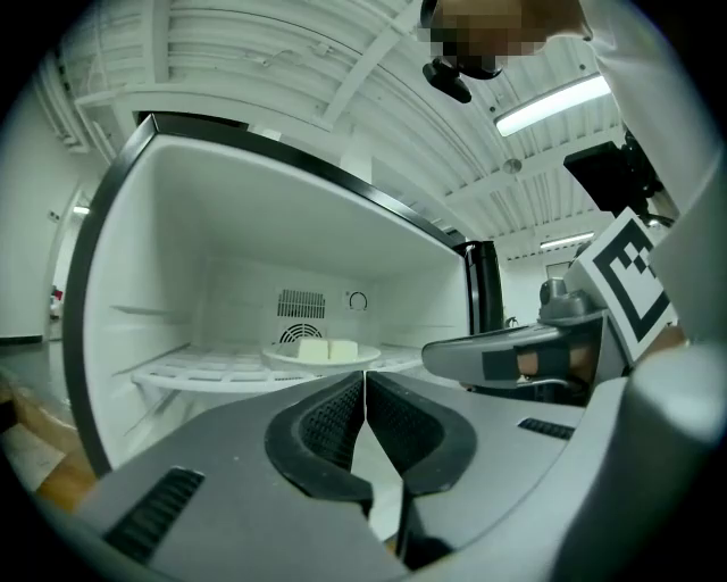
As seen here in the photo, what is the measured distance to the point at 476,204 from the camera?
9.697 feet

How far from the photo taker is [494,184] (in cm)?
216.5

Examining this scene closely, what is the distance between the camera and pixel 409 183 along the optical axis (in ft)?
7.562

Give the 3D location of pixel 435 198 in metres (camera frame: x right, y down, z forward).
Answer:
(1.181, -1.561, 2.588)

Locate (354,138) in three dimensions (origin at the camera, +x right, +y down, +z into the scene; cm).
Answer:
(-13.2, -185.9, 168.7)

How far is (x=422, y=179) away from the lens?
243.0cm

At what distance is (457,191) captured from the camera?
2.668 meters

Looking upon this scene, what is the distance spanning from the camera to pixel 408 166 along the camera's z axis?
2243mm

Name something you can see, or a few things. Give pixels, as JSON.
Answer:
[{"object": "white plate", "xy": [320, 364]}, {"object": "wire shelf", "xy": [194, 368]}]

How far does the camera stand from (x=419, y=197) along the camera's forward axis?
258.7cm

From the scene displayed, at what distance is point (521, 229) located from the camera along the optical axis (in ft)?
11.296
